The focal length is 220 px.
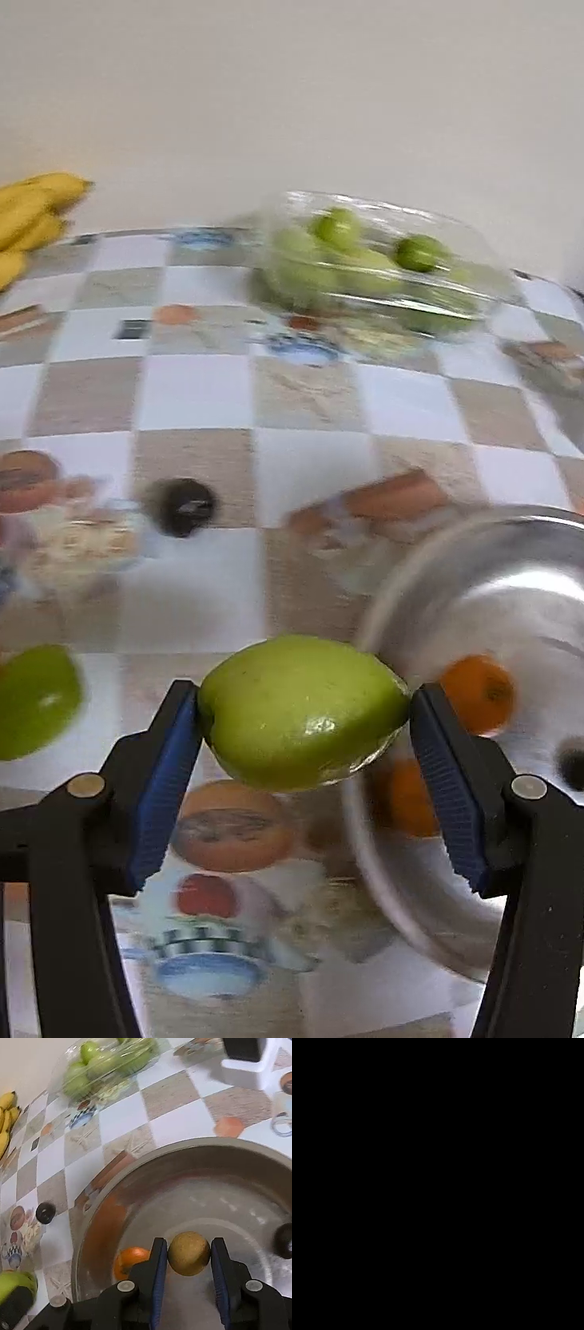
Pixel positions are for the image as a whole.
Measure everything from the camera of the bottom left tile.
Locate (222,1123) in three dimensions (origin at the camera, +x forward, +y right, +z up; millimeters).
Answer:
(209, 75, 62)

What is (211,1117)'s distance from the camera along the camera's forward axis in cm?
21.7

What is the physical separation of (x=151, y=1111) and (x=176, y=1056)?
10.3cm

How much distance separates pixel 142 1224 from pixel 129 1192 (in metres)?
0.033

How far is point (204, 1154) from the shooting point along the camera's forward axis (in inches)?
7.03

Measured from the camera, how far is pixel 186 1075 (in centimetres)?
25.5

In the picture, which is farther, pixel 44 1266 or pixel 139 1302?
pixel 44 1266

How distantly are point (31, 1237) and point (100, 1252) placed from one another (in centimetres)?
15.1

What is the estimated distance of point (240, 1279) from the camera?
0.077m

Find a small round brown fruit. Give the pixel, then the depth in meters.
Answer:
(189, 1253), 0.113 meters

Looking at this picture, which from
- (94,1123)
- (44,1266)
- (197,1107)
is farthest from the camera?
(94,1123)

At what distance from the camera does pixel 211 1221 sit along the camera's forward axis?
18.2 cm

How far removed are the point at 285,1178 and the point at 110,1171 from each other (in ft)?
0.597

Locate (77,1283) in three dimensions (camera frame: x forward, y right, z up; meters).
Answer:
(0.189, -0.068, -0.092)

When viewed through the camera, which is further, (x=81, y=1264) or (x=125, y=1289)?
(x=81, y=1264)

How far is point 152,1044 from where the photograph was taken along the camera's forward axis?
0.265 m

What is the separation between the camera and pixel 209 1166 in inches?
7.25

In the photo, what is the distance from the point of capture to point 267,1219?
6.24 inches
